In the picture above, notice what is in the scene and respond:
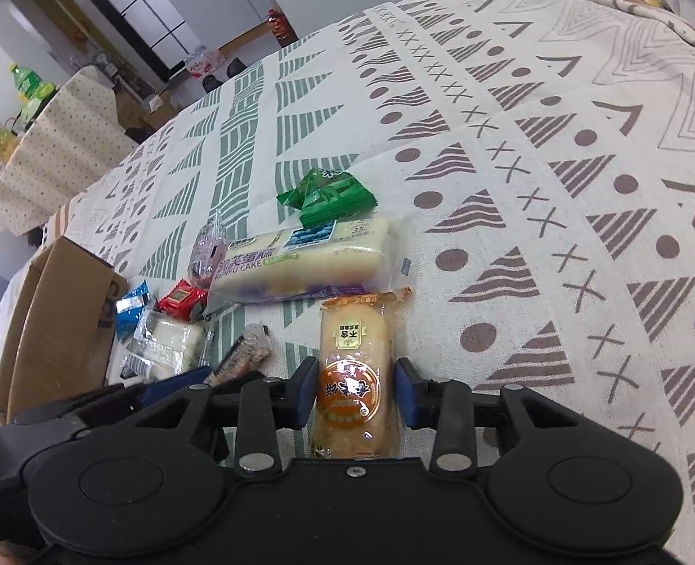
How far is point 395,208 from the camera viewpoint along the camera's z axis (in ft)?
0.692

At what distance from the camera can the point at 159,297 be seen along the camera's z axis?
0.907 feet

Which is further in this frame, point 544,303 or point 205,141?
point 205,141

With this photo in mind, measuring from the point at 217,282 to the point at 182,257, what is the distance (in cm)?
10.8

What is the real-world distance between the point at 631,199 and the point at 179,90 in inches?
117.98

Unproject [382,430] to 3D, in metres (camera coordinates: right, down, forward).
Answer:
(0.013, 0.055, 0.117)

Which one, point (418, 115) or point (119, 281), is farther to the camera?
point (119, 281)

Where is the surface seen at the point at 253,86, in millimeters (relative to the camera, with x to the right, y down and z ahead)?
(-138, -285, 414)

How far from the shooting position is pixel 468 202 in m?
0.190

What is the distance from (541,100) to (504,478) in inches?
10.14

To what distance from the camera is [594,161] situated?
0.524 feet

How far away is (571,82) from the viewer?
0.619ft

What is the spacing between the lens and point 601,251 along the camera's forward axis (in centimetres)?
13.8

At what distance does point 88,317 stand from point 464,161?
350 millimetres

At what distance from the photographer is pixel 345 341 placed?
0.137 m

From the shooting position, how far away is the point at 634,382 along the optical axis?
0.104 metres

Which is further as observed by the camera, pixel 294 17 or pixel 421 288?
pixel 294 17

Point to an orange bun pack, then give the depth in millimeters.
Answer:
[354,348], 134 millimeters
